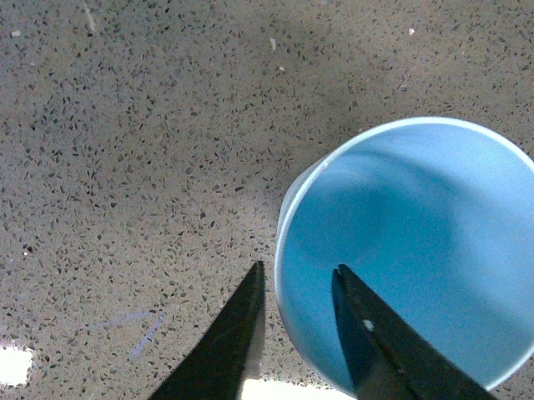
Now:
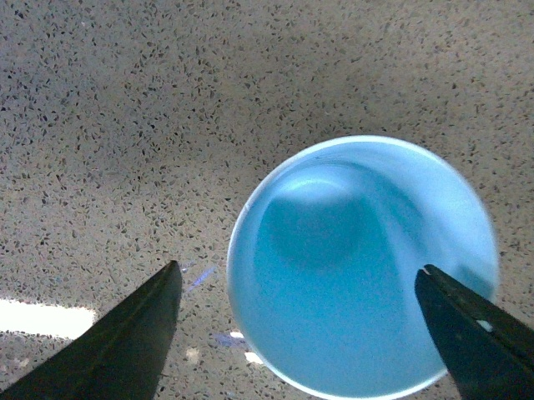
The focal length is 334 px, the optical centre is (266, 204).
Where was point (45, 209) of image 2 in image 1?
out of view
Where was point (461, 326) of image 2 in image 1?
on the gripper
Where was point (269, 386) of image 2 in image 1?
out of view
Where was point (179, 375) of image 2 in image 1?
out of view
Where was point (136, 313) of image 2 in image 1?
on the gripper
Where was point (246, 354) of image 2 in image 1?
out of view
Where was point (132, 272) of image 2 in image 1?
out of view
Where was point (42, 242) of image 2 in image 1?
out of view
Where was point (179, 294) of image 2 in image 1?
on the gripper
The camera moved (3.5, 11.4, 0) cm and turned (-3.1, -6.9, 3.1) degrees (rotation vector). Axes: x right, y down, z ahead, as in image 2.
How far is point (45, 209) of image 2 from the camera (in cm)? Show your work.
Match in image 1: out of view, so can't triangulate
Estimated depth: about 17.3 cm
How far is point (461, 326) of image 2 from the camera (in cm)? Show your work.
Match in image 1: it moves with the camera, so can't triangulate
Estimated depth: about 8.1 cm
